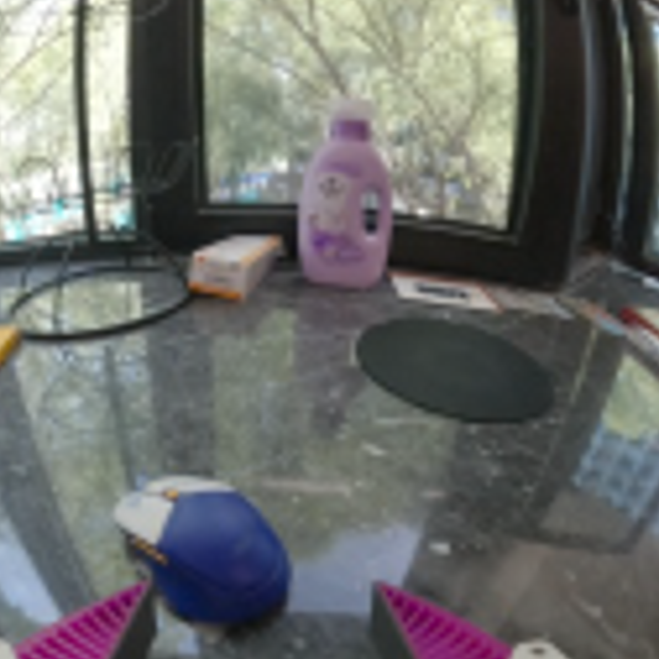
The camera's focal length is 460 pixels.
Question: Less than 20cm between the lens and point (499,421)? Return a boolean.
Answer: False

